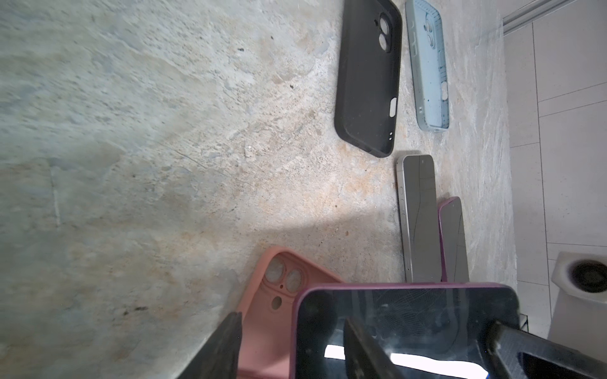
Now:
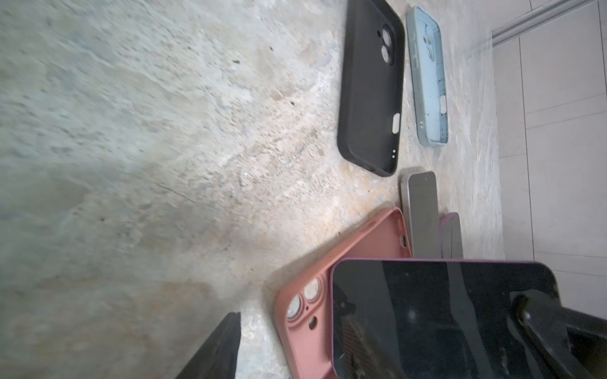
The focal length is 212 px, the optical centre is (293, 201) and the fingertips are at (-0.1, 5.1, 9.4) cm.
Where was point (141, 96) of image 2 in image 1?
[162, 78]
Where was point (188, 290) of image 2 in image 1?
[201, 240]
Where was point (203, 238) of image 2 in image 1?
[213, 199]
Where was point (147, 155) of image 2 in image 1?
[167, 127]
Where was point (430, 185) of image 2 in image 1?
[427, 168]
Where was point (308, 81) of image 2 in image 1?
[306, 67]
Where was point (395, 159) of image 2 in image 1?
[392, 141]
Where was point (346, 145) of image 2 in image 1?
[343, 126]
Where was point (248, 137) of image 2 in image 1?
[252, 115]
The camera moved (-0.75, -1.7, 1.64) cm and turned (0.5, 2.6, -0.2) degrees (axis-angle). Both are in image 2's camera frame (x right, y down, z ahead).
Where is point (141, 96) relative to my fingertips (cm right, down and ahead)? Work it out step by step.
In image 1: (162, 78)
Lens distortion: small, but non-square pixels can throw off triangulation
Estimated depth: about 8.9 cm
Right of the camera: about -6.3 cm
Down from the camera: about -4.1 cm
From the fingertips = (right, down, depth) - fingertips = (-6.3, -4.1, 8.9) - (-0.1, 5.1, 9.4) = (-6.2, -9.2, -0.5) cm
Between the fingers? no
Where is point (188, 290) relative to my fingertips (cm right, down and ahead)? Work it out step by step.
In image 1: (201, 240)
Lens distortion: small
Corrected for the turn = (201, 240) rotated by (-0.5, -2.6, 0.2) degrees = (189, 242)
Parallax in y = 242 - 290 = -48 px
Pixels from centre = 242 - 201 = 41 px
Depth = (focal length * move down - pixels from centre * move ahead) / parallax = (212 * (-1.7) - 41 * 1.64) / (-48) = (-360.4 - 67.24) / (-48) = -427.64 / (-48) = 8.9 cm
Right of the camera: about -4.4 cm
Down from the camera: about 3.5 cm
From the fingertips = (right, down, depth) - fingertips = (-4.4, 3.5, 8.9) - (-0.1, 5.1, 9.4) = (-4.3, -1.6, -0.5) cm
Between the fingers? maybe
